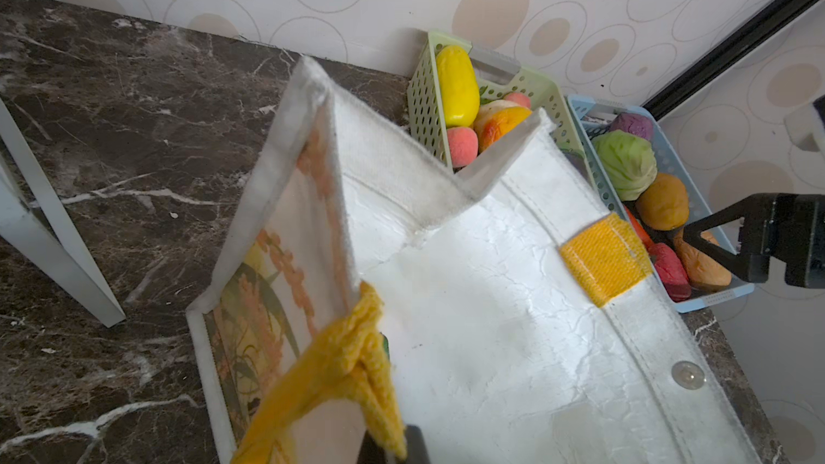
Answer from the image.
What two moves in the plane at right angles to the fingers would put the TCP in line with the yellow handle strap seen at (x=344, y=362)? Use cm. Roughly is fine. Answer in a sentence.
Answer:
Before approaching the yellow handle strap seen at (x=344, y=362), the arm must first move 1 centimetre left and 3 centimetres up.
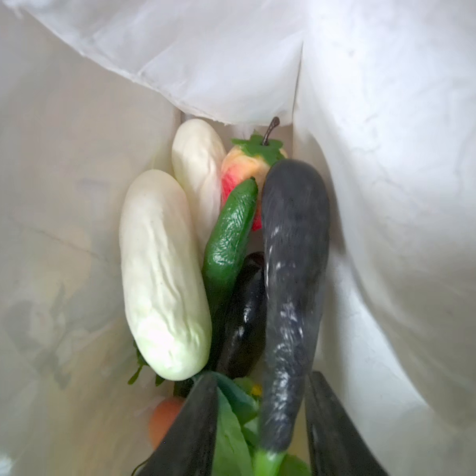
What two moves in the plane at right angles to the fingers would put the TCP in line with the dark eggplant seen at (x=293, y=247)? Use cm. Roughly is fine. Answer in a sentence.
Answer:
Before approaching the dark eggplant seen at (x=293, y=247), the arm must first move 2 centimetres right and 2 centimetres up.
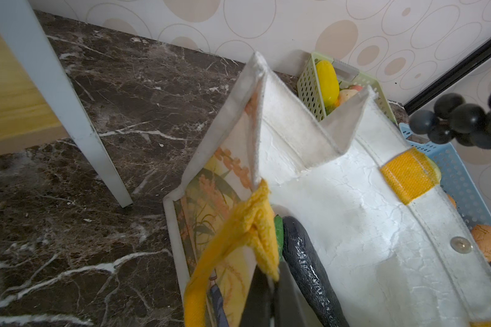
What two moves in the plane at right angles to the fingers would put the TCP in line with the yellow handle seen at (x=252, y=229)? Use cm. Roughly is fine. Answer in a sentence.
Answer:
Before approaching the yellow handle seen at (x=252, y=229), the arm must first move 1 centimetre left and 3 centimetres up.
